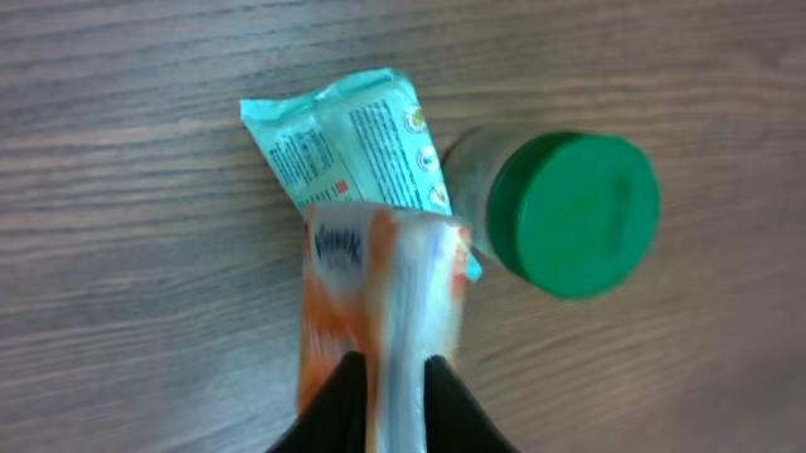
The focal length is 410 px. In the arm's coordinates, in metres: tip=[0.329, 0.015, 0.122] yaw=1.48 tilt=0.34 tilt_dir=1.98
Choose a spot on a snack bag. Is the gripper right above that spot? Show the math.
Snack bag: pixel (407, 266)
Spot straight below the gripper: (326, 230)
Gap right in the image ≈ 0.003 m
Gap up in the image ≈ 0.026 m, ignoring height (the point only appears below the landing spot because of the viewpoint)
Image right, in the arm's axes = (cos(yaw), sin(yaw)) = (cos(1.48), sin(1.48)) = (0.091, 0.996)
Image up, in the arm's axes = (-sin(yaw), cos(yaw)) = (-0.996, 0.091)
Move = gap right × image right + gap up × image up = 0.003 × (0.091, 0.996) + 0.026 × (-0.996, 0.091) = (-0.026, 0.005) m
New position = tip + move = (0.329, 0.015) + (-0.026, 0.005) = (0.303, 0.020) m
Distance to move = √((-0.026)² + 0.005²) = 0.026 m
Lined up (within 0.02 m)? 0.026 ≥ 0.02, so no
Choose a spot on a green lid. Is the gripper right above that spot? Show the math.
Green lid: pixel (574, 196)
Spot straight below the gripper: (326, 230)
Gap right in the image ≈ 0.082 m
Gap up in the image ≈ 0.030 m
Image right, in the arm's axes = (cos(yaw), sin(yaw)) = (cos(1.48), sin(1.48)) = (0.091, 0.996)
Image up, in the arm's axes = (-sin(yaw), cos(yaw)) = (-0.996, 0.091)
Move = gap right × image right + gap up × image up = 0.082 × (0.091, 0.996) + 0.030 × (-0.996, 0.091) = (-0.022, 0.084) m
New position = tip + move = (0.329, 0.015) + (-0.022, 0.084) = (0.307, 0.099) m
Distance to move = √((-0.022)² + 0.084²) = 0.087 m
Lined up (within 0.02 m)? 0.087 ≥ 0.02, so no
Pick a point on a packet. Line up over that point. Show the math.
Packet: pixel (343, 137)
Spot straight below the gripper: (326, 230)
Gap right in the image ≈ 0.006 m
Gap up in the image ≈ 0.049 m
Image right, in the arm's axes = (cos(yaw), sin(yaw)) = (cos(1.48), sin(1.48)) = (0.091, 0.996)
Image up, in the arm's axes = (-sin(yaw), cos(yaw)) = (-0.996, 0.091)
Move = gap right × image right + gap up × image up = 0.006 × (0.091, 0.996) + 0.049 × (-0.996, 0.091) = (-0.048, 0.010) m
New position = tip + move = (0.329, 0.015) + (-0.048, 0.010) = (0.281, 0.025) m
Distance to move = √((-0.048)² + 0.010²) = 0.049 m
Lined up before moving (within 0.02 m)? 0.049 ≥ 0.02, so no
